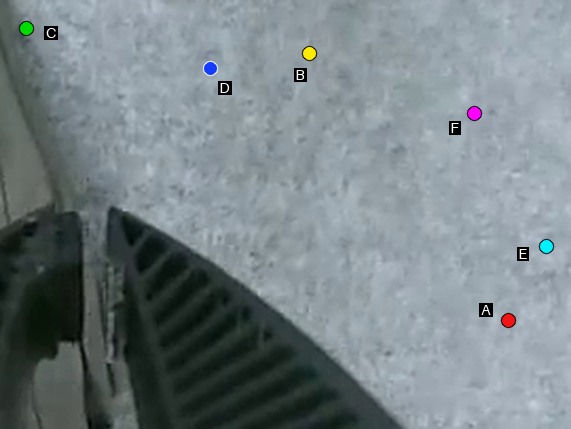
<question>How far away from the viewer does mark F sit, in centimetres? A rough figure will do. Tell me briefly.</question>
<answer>The estimated depth of mark F from the camera is 33 centimetres.</answer>
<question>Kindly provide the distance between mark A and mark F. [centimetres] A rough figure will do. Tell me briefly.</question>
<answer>The direct distance between mark A and mark F works out to 7 centimetres.</answer>
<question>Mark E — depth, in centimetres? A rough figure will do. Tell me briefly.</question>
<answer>From where the picture was taken, mark E is about 34 centimetres away.</answer>
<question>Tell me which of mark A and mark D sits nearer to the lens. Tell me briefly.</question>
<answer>Of mark A and mark D, the lower depth value goes to mark D.</answer>
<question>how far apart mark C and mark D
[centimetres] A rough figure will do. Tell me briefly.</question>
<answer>Measured point to point, mark C and mark D are 6 centimetres apart.</answer>
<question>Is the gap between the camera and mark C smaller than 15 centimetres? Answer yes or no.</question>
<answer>No</answer>
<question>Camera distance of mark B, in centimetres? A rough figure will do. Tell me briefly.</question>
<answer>In this image, the depth of mark B is roughly 30 centimetres.</answer>
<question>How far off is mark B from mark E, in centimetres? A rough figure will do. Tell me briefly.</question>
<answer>The distance separating mark E and mark B is roughly 11 centimetres.</answer>
